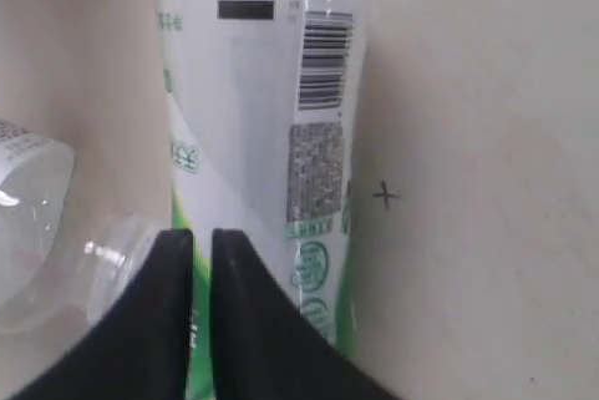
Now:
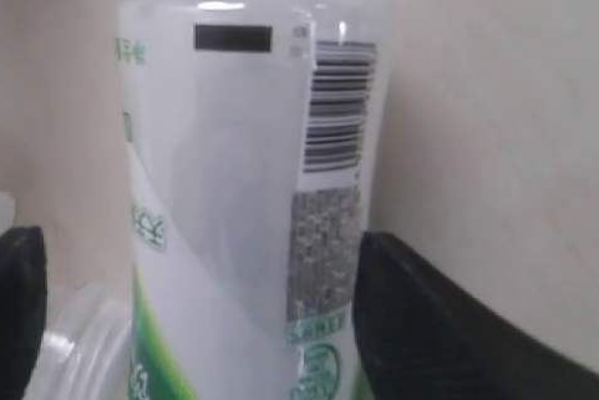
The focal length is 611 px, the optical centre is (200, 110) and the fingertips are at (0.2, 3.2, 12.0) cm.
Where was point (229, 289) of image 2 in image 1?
[245, 198]
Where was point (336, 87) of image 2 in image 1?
[322, 46]
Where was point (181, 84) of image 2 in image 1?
[208, 44]
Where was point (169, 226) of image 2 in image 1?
[200, 153]
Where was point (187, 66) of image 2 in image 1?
[213, 31]
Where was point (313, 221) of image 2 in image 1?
[305, 146]
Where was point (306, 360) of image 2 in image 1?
[302, 252]
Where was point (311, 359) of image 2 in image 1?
[306, 252]
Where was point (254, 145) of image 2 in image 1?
[261, 88]
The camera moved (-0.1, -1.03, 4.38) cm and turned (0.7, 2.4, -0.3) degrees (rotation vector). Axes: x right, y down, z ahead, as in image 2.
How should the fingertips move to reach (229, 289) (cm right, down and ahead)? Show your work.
Same point in image 1: (245, 198)
Lens distortion: small
Without the rotation = (245, 198) rotated by (-0.7, -2.4, 0.3) degrees = (219, 206)
Parallax in y = 206 - 289 = -83 px
Pixels from centre = 206 - 110 = 96 px
Depth = (focal length * move down - pixels from centre * move ahead) / parallax = (611 * (-1.03) - 96 * 4.38) / (-83) = (-629.33 - 420.48) / (-83) = -1049.81 / (-83) = 12.6 cm
Right of the camera = (x - centre x) * depth / focal length = (229 - 200) * 12.6 / 611 = 0.6 cm
Down from the camera = (y - centre y) * depth / focal length = (289 - 110) * 12.6 / 611 = 3.7 cm
Offset = (right, down, depth) - fingertips = (0.6, 3.7, 12.6) - (0.2, 3.2, 12.0) = (0.4, 0.5, 0.6) cm
Would the fingertips close on that exact spot? maybe
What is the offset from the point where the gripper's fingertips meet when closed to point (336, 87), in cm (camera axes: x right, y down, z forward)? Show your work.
Same point in image 1: (322, 46)
Lens distortion: small
Without the rotation = (322, 46) rotated by (-0.7, -2.4, 0.3) degrees = (296, 55)
Parallax in x = 296 - 336 = -40 px
Pixels from centre = 296 - 200 = 96 px
Depth = (focal length * move right - pixels from centre * move ahead) / parallax = (611 * (-0.1) - 96 * 4.38) / (-40) = (-61.1 - 420.48) / (-40) = -481.58 / (-40) = 12.0 cm
Right of the camera = (x - centre x) * depth / focal length = (336 - 200) * 12.0 / 611 = 2.7 cm
Down from the camera = (y - centre y) * depth / focal length = (87 - 110) * 12.0 / 611 = -0.5 cm
Offset = (right, down, depth) - fingertips = (2.7, -0.5, 12.0) - (0.2, 3.2, 12.0) = (2.5, -3.7, 0.0) cm
Would the fingertips close on that exact spot? no
